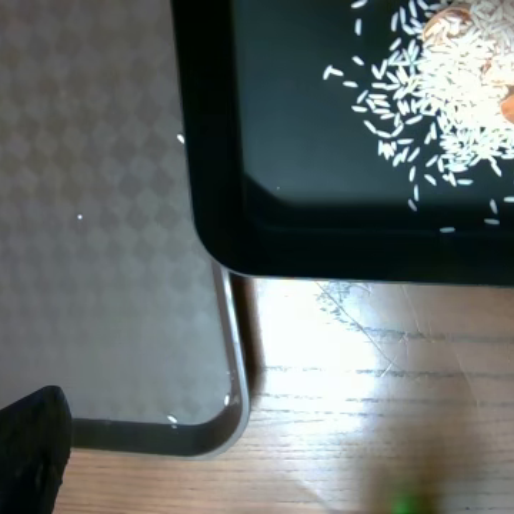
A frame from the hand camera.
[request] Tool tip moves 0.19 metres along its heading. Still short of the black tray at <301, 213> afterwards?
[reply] no
